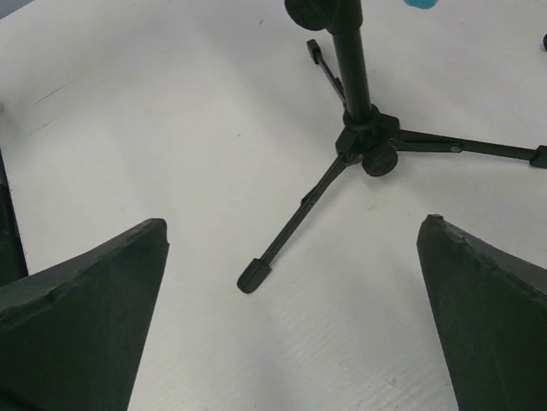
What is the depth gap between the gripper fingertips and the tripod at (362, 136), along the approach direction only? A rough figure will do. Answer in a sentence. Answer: I'd say 10 cm.
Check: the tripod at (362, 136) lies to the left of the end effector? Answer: nope
